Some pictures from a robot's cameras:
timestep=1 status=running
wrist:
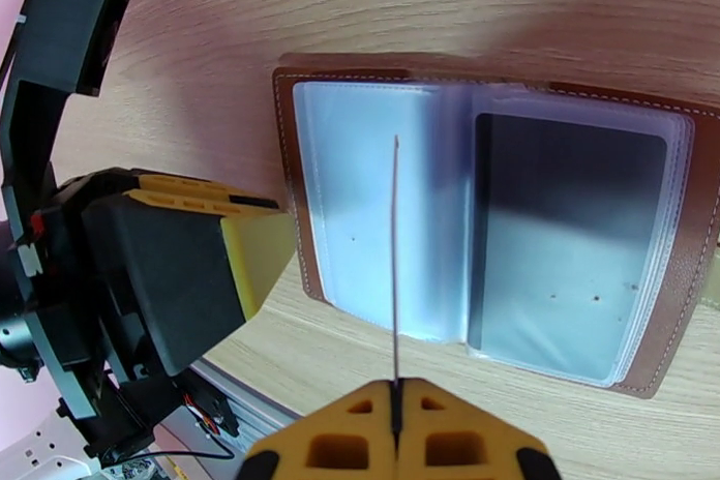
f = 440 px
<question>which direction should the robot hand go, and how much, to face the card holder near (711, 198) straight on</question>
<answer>Right by 8.8 cm, then up by 3.6 cm</answer>
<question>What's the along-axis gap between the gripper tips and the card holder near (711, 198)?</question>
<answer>2.7 cm</answer>
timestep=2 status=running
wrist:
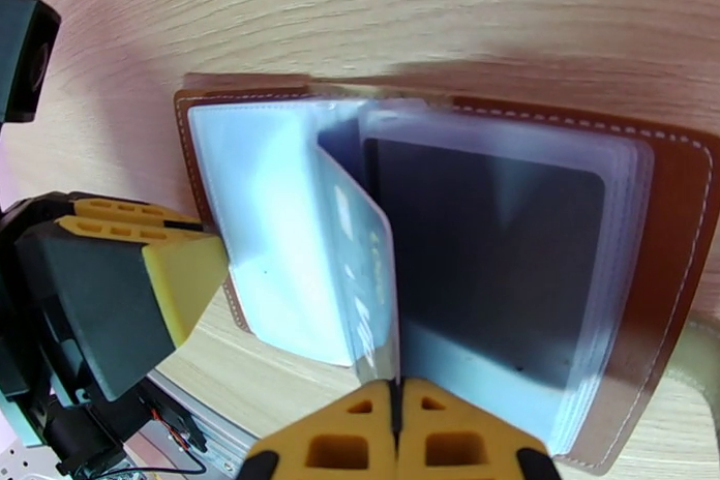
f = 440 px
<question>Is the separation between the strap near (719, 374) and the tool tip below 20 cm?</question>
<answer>Yes</answer>
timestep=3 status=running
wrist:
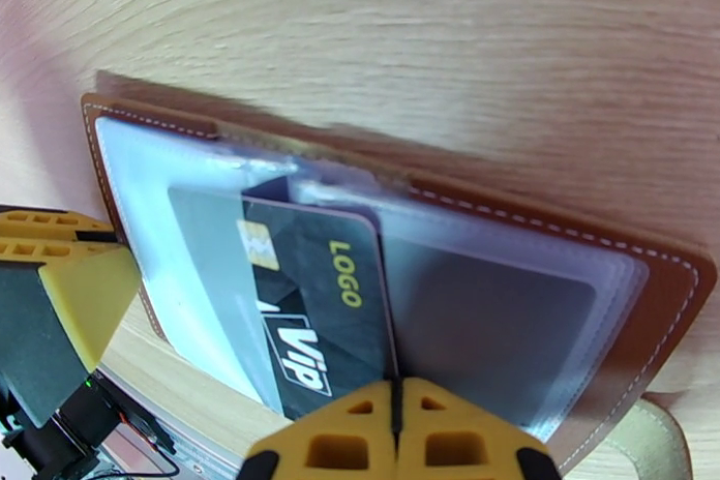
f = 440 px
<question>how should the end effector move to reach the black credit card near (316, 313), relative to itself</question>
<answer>Left by 1.8 cm, then up by 1.8 cm, then forward by 0.9 cm</answer>
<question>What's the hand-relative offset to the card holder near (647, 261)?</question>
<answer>Right by 4.0 cm, then up by 4.5 cm, then back by 0.9 cm</answer>
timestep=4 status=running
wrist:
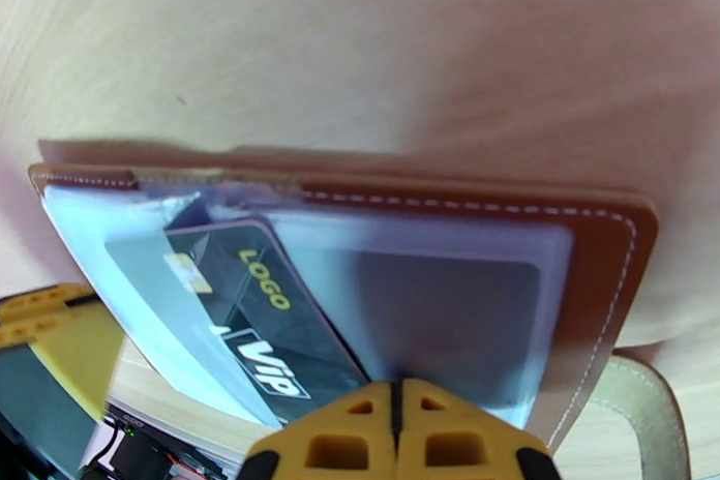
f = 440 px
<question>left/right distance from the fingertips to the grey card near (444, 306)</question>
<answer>Right by 0.7 cm</answer>
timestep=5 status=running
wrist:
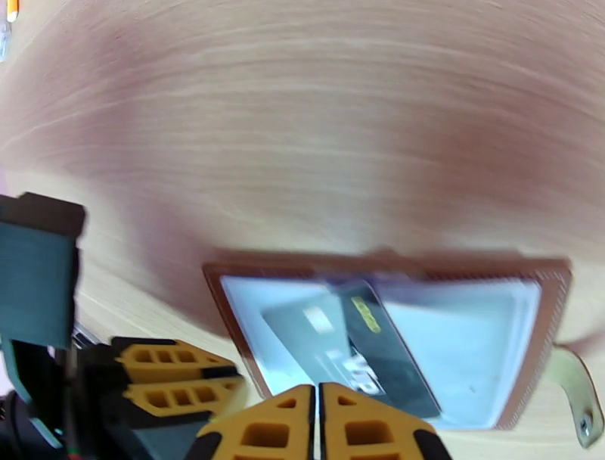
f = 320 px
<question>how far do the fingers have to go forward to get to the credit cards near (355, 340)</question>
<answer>3.7 cm</answer>
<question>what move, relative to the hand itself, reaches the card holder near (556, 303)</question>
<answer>Right by 9.1 cm, then up by 2.0 cm, then forward by 1.2 cm</answer>
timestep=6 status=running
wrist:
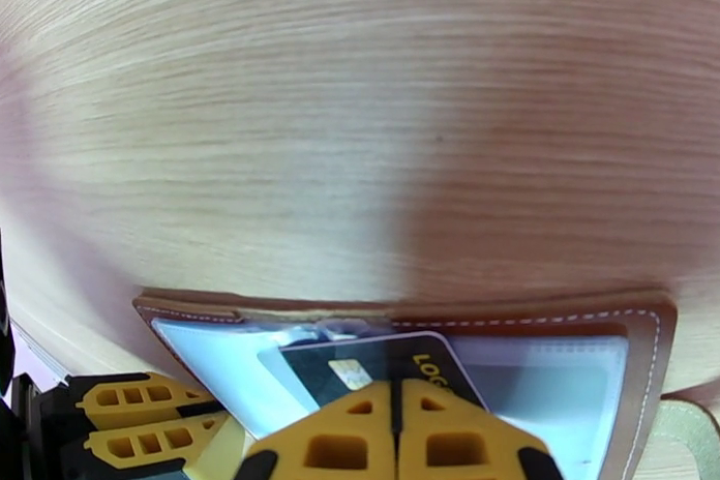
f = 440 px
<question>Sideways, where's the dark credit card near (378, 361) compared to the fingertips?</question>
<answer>Left by 0.5 cm</answer>
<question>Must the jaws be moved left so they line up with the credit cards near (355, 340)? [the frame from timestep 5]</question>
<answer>No</answer>
